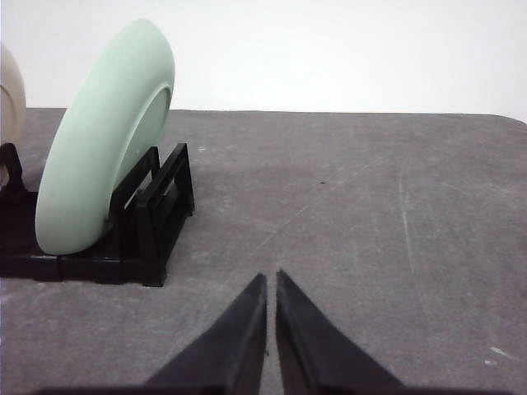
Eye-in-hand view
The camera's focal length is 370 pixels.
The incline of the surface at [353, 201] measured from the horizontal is 0 deg.
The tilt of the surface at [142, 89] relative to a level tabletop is 83 deg.
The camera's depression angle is 30 deg.
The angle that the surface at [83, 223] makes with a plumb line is 27 deg.
